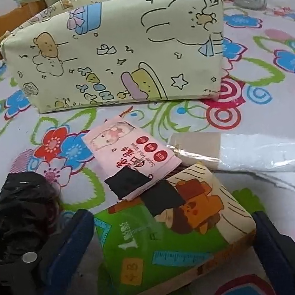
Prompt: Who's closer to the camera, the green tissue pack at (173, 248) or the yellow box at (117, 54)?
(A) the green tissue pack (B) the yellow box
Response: (A)

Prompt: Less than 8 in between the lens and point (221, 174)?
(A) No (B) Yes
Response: (B)

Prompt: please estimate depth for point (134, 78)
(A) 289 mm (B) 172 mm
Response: (B)

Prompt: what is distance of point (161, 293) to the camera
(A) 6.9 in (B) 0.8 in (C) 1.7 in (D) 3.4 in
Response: (D)

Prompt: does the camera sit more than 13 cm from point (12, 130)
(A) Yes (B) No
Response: (A)

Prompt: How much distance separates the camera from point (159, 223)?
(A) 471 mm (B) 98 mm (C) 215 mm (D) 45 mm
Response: (B)

